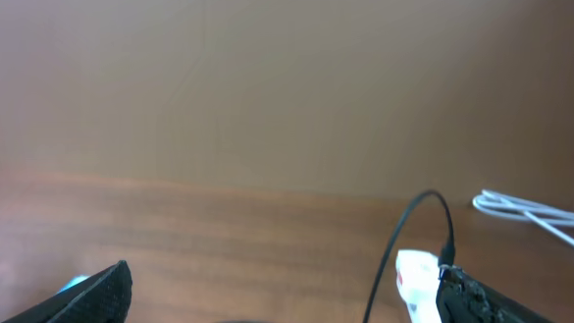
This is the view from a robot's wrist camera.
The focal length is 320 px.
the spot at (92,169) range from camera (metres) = 0.691
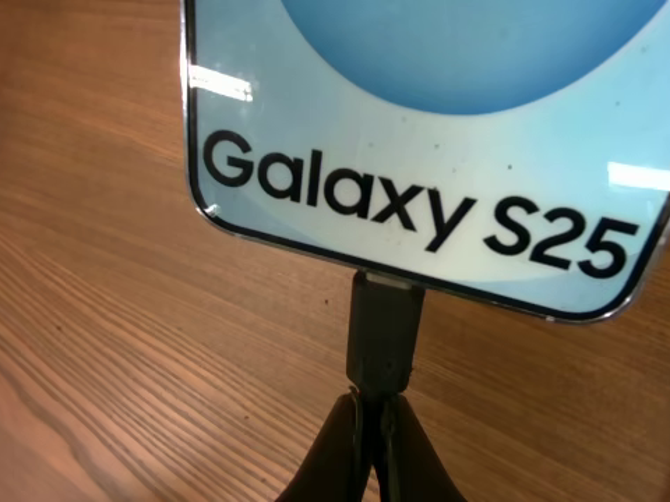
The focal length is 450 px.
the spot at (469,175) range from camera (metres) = 0.063
